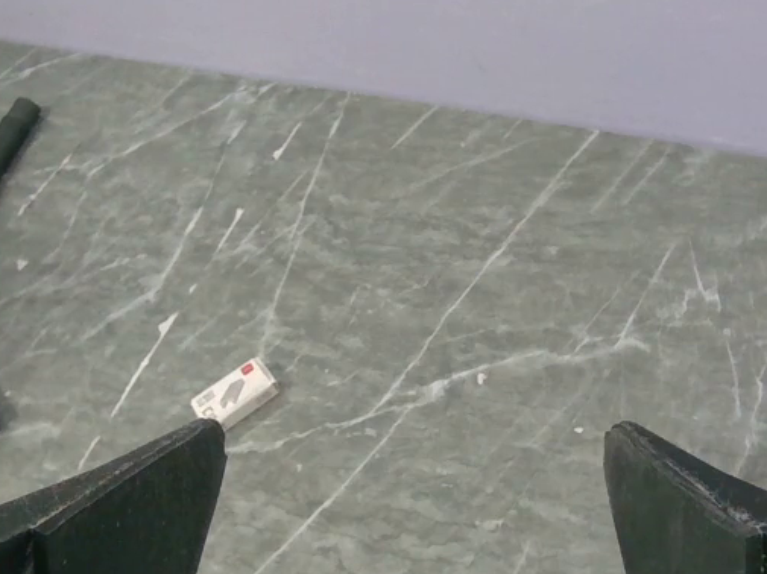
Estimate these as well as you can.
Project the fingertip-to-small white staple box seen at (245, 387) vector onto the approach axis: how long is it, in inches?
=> About 8.0 inches
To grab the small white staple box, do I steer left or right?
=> Left
